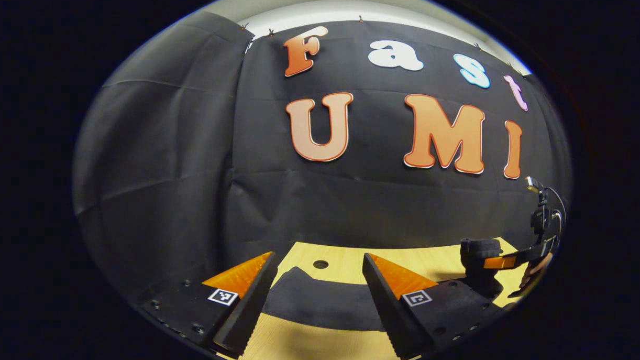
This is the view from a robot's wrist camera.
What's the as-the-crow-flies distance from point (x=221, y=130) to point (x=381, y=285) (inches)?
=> About 33.0 inches.
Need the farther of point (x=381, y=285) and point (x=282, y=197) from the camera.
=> It would be point (x=282, y=197).
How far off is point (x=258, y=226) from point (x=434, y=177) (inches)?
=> It's about 31.3 inches.
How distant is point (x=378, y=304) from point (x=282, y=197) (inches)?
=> Approximately 26.6 inches.
